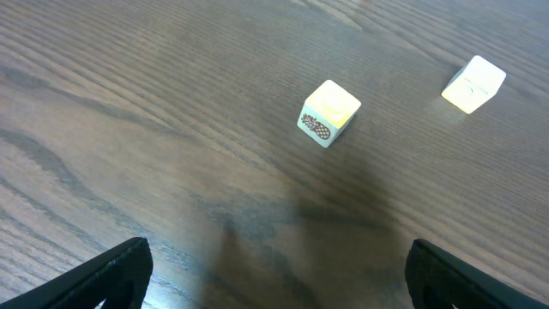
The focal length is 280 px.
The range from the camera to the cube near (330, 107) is 183 mm.
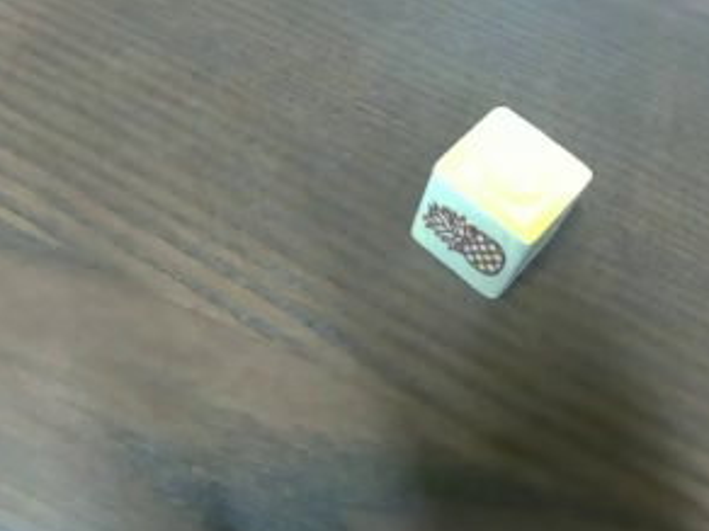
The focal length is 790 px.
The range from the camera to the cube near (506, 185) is 183 mm.
